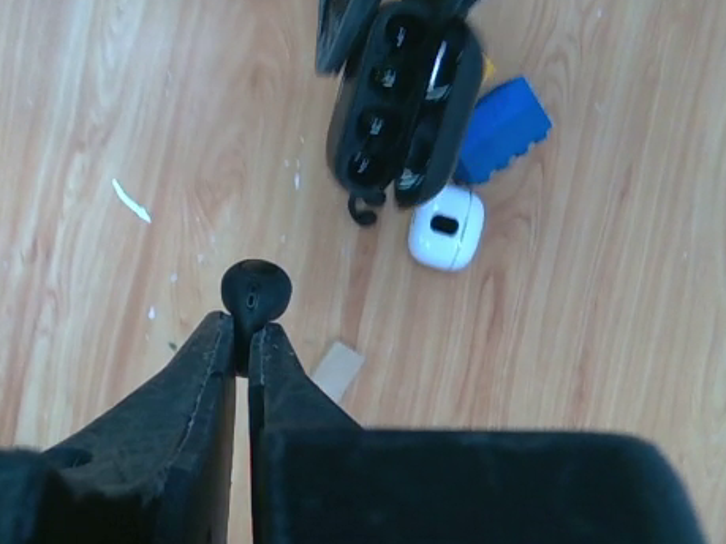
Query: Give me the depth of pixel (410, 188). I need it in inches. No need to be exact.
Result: Roughly 9in.
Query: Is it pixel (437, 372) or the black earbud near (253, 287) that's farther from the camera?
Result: My answer is pixel (437, 372).
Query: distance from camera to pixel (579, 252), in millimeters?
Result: Approximately 498mm.
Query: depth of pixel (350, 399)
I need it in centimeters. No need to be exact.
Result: Pixel (350, 399) sits about 46cm away.
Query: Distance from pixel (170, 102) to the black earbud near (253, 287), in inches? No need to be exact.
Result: Just about 12in.
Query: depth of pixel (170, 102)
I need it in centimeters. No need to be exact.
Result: Around 41cm.
